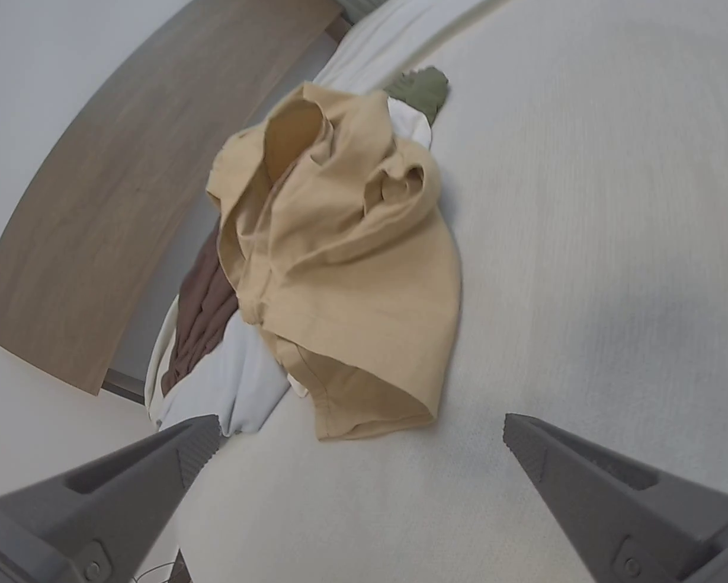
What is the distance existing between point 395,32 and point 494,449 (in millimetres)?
719

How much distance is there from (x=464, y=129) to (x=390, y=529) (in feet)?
0.958

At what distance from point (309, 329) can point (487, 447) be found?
0.116m

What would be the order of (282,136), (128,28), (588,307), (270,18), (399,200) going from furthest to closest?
(270,18), (128,28), (282,136), (399,200), (588,307)

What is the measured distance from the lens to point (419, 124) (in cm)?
26.4

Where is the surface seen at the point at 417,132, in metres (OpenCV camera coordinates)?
(0.051, -0.147, 0.261)

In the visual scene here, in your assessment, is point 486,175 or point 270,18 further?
point 270,18

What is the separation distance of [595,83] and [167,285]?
88.1 cm

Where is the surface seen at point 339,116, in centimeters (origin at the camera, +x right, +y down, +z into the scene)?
(-2.0, -14.2, 22.7)

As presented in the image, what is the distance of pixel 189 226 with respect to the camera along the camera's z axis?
727 millimetres

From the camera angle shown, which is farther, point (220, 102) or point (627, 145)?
point (220, 102)

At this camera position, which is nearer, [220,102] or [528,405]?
[528,405]

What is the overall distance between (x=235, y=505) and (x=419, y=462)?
7.85 inches

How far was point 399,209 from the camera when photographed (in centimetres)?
18.4

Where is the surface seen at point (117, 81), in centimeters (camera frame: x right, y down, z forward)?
(-64.0, -52.7, 54.2)

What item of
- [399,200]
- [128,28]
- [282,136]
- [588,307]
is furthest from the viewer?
[128,28]

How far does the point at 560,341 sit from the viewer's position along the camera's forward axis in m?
0.128

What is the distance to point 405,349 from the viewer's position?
0.158 metres

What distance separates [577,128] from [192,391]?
1.410 ft

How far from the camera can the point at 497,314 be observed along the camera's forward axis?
0.157 metres

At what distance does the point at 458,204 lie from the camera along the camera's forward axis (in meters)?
0.210

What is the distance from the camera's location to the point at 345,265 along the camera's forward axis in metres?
0.204

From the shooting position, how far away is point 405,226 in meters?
0.185
